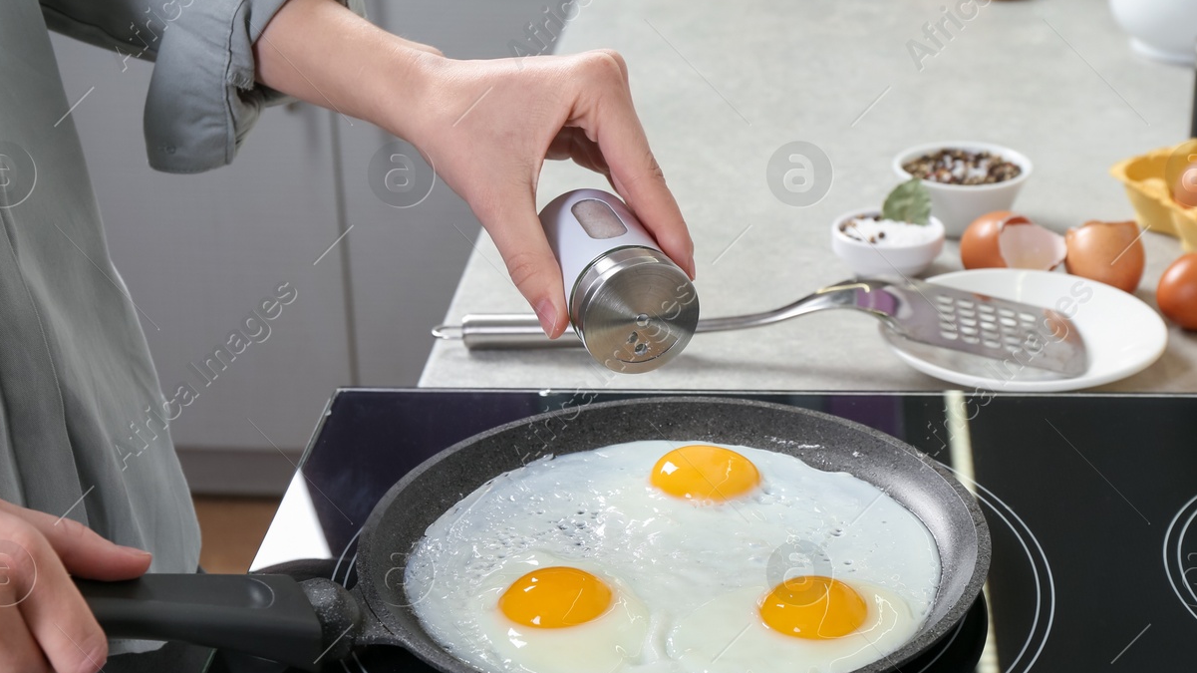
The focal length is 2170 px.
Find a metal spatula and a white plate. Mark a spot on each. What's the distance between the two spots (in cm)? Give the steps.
Metal spatula: pixel (893, 304), depth ≈ 119.8 cm
White plate: pixel (1084, 305), depth ≈ 123.3 cm
Difference across the image ≈ 11.3 cm
Depth difference = 123.3 − 119.8 = 3.5 cm
Total distance = √(difference across the image² + depth difference²) = √(11.3² + 3.5²) = 11.8 cm
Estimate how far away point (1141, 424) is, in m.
1.100
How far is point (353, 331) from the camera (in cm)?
243.6
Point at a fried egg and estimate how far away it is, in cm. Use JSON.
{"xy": [673, 575], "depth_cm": 99.8}
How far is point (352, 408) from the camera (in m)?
1.135
